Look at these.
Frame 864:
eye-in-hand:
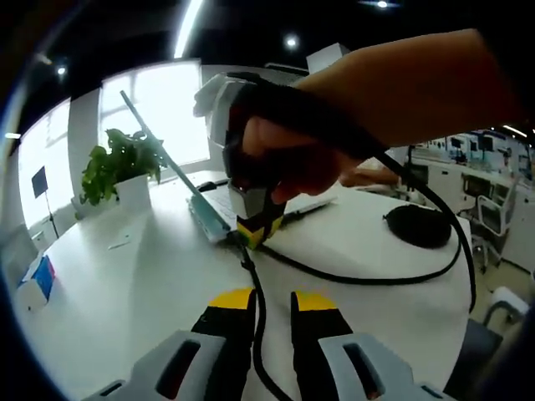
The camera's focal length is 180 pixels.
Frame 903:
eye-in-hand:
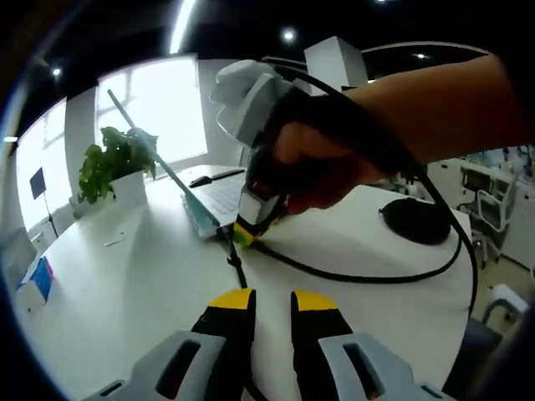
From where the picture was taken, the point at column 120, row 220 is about 40.9cm away.
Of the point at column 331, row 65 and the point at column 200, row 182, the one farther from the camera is the point at column 331, row 65.
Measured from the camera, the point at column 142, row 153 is 49.7cm away.
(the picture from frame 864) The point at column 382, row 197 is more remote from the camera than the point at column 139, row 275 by 19.3cm.
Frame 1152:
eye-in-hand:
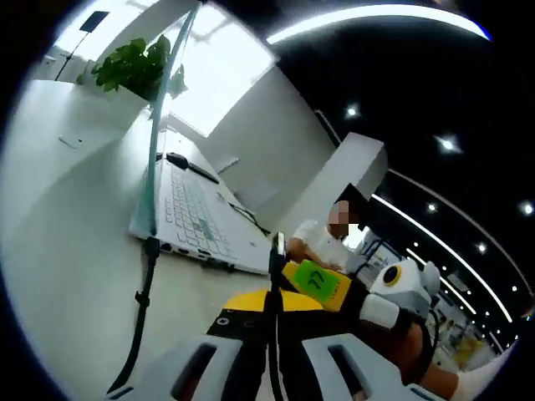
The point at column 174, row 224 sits 21.4cm from the camera.
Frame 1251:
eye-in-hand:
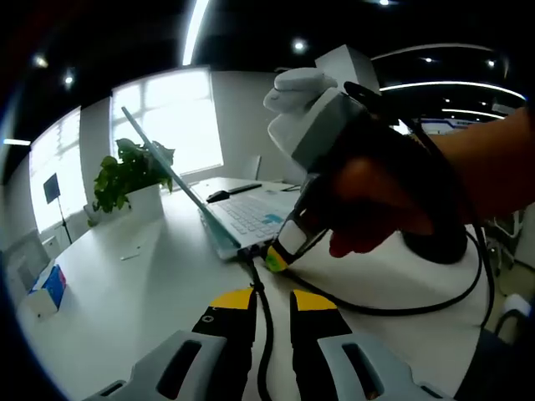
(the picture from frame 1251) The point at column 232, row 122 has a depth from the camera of 250.4cm.
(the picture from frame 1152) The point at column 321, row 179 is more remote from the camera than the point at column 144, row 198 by 233.9cm.
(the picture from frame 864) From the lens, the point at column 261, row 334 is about 10.7cm away.
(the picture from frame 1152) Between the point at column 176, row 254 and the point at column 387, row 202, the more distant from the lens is the point at column 387, row 202.
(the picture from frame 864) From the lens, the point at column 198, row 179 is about 119.2cm away.
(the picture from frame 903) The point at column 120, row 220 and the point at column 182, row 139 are 228.8cm apart.
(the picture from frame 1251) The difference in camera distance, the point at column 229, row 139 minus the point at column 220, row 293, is 236.6cm.
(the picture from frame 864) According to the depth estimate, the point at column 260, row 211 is 17.4cm from the camera.
